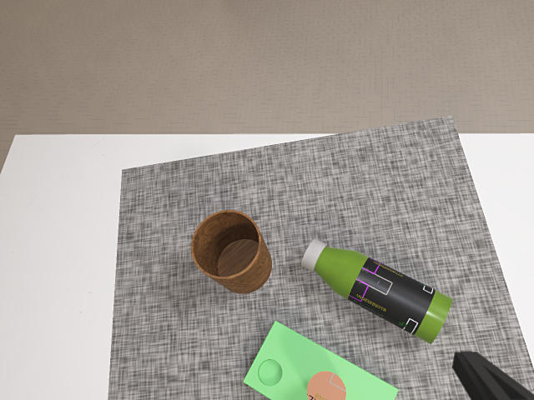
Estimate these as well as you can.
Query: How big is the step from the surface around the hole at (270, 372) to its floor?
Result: 0.6 centimeters
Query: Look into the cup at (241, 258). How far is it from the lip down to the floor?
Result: 7.1 centimeters
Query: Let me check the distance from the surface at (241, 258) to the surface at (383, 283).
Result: 14.6 centimeters
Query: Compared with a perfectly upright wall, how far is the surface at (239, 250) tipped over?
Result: 90°
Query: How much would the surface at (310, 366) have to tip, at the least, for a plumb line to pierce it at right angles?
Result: 0°
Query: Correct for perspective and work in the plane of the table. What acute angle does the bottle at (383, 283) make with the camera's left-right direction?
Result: 31°
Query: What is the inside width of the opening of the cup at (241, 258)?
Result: 5.9 centimeters
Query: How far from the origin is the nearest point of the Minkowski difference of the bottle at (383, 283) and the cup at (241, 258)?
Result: 3.2 centimeters
